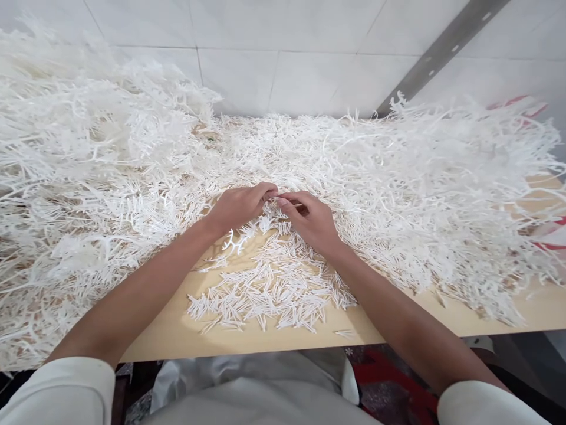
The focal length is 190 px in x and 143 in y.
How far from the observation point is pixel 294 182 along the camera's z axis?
376mm

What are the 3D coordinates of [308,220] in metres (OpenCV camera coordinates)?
(0.036, 0.016, 0.292)

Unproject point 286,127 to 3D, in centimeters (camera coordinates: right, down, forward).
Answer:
(0.6, -26.5, 44.9)

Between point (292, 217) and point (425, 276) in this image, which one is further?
point (425, 276)

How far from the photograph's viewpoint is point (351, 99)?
48.3cm

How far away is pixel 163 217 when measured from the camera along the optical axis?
0.279 m

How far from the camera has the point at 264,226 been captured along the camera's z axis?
30.0 centimetres

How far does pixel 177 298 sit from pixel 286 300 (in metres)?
0.165

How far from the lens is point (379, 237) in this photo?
366 millimetres

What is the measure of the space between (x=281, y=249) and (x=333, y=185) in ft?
0.626

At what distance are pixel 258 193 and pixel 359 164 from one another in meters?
0.202

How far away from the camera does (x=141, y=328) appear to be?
203 mm

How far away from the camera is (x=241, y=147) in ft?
1.257

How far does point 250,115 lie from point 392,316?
57.1 cm

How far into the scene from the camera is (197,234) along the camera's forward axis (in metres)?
0.260

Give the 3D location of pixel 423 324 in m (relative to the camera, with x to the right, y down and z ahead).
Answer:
(0.166, 0.181, 0.267)

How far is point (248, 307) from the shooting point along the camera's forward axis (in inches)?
10.68

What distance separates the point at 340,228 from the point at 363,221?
0.144 feet

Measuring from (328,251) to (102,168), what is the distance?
35.1cm
